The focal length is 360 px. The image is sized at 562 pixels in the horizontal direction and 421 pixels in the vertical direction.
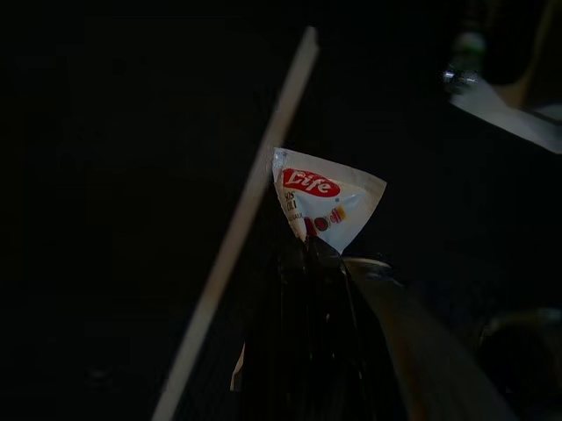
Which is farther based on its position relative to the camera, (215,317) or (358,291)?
(215,317)

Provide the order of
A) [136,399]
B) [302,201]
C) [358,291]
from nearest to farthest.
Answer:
[358,291] → [302,201] → [136,399]

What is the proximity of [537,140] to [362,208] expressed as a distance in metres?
0.699

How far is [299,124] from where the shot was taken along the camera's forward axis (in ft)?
1.932

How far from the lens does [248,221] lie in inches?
22.85

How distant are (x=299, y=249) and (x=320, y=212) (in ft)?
0.093

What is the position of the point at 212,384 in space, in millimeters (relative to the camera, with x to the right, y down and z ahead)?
(-117, 283, 573)

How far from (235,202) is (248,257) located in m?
0.093

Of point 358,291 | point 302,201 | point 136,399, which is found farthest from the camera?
point 136,399

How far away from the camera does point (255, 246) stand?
1.914 feet

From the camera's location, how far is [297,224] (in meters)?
0.117

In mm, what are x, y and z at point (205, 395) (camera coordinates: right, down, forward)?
(-127, 299, 571)

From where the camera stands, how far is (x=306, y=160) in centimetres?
13.3

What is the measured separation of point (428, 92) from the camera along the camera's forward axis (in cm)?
61.2

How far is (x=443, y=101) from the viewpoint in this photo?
61.8 centimetres

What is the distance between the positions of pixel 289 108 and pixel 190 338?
0.406 m

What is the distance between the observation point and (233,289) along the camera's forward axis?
577 mm

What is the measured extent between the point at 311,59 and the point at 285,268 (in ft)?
1.864

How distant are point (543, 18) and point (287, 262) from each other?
778mm

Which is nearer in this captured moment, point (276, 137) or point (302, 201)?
point (302, 201)

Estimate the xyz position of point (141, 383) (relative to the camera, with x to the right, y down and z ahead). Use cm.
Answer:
(-22.3, 27.1, 55.1)

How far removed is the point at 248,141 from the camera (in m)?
0.576

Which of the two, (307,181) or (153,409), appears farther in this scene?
(153,409)
